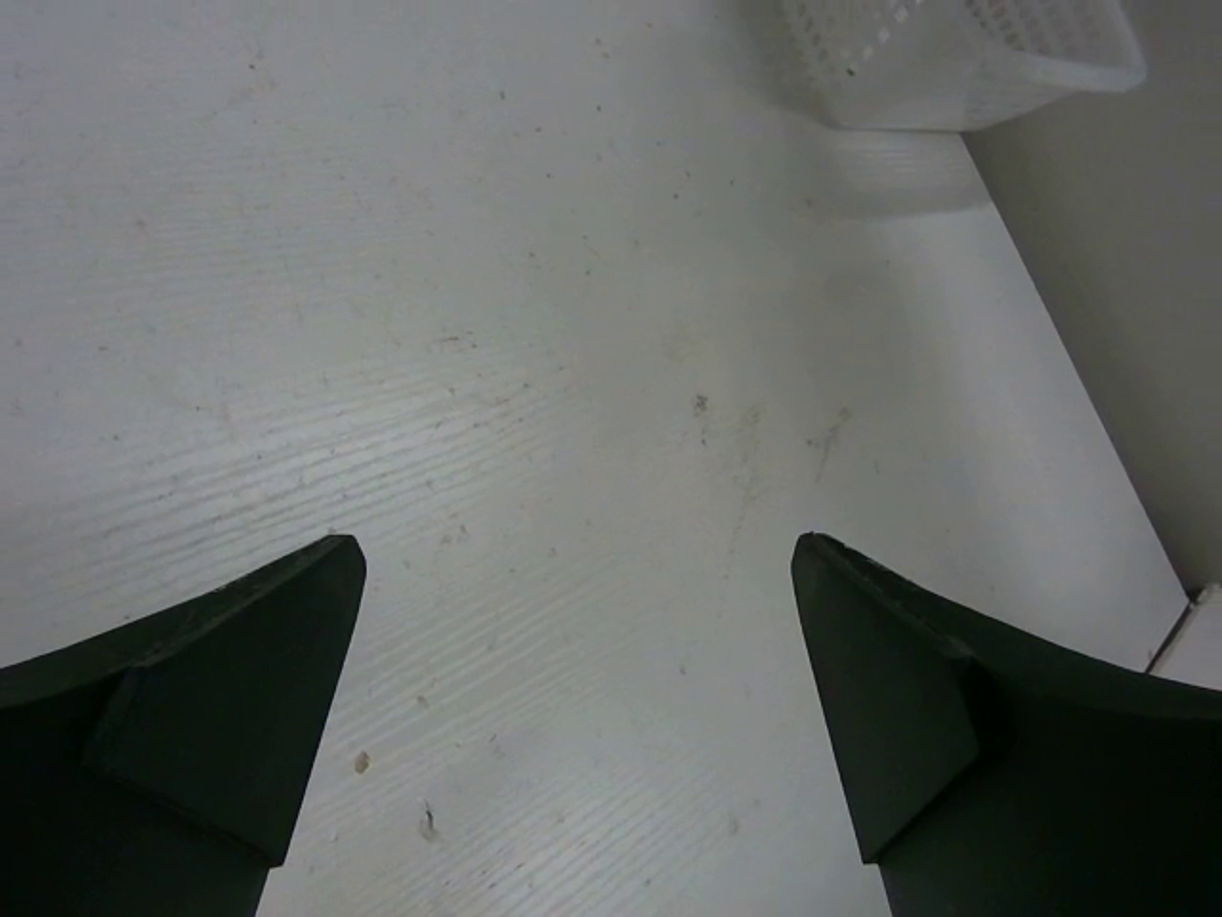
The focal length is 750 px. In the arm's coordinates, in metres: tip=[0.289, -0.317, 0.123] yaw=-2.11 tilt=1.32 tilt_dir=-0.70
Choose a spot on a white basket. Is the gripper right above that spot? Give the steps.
White basket: at (919, 65)
Going straight down, the gripper lands at: (397, 631)
Error right in the image ~ 0.226 m
Error up in the image ~ 0.309 m
Image right, in the arm's axes = (cos(yaw), sin(yaw)) = (cos(-2.11), sin(-2.11)) = (-0.513, -0.858)
Image up, in the arm's axes = (-sin(yaw), cos(yaw)) = (0.858, -0.513)
Move = error right * image right + error up * image up = 0.226 * (-0.513, -0.858) + 0.309 * (0.858, -0.513) = (0.149, -0.352) m
Target = tip + move = (0.289, -0.317) + (0.149, -0.352) = (0.438, -0.669) m
Distance to move = sqrt(0.149**2 + (-0.352)**2) = 0.382 m
Lined up (within 0.02 m)? 0.382 >= 0.02, so no
